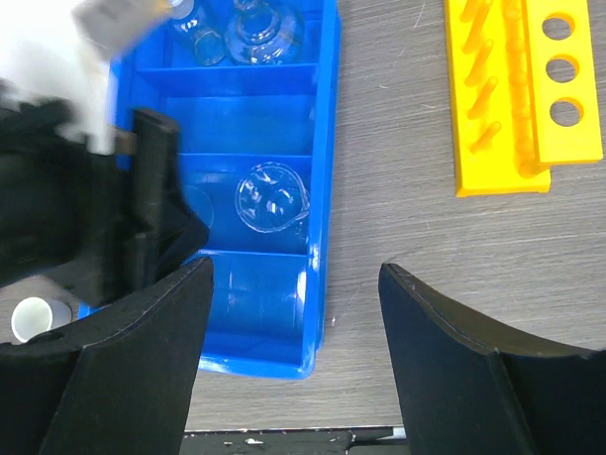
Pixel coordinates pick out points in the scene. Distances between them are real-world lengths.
**Question:** Now find how far the spot at pixel (x=271, y=400) is from the spot at pixel (x=61, y=106).
**Answer:** The distance from the spot at pixel (x=61, y=106) to the spot at pixel (x=271, y=400) is 312 mm.

**Question:** Which is further off, the spot at pixel (x=595, y=130) or the spot at pixel (x=206, y=251)?
**Answer:** Given the spot at pixel (x=595, y=130) and the spot at pixel (x=206, y=251), the farther one from the lens is the spot at pixel (x=206, y=251).

**Question:** So which is further, the spot at pixel (x=61, y=106) or the spot at pixel (x=413, y=179)?
**Answer:** For the spot at pixel (x=61, y=106) versus the spot at pixel (x=413, y=179), the deeper object is the spot at pixel (x=413, y=179).

**Question:** Does the spot at pixel (x=396, y=345) lie beyond 60 mm of the camera?
**Answer:** Yep.

**Question:** how far apart the spot at pixel (x=396, y=345) and the spot at pixel (x=595, y=130)
**Answer:** A string stretched from the spot at pixel (x=396, y=345) to the spot at pixel (x=595, y=130) would measure 240 mm.

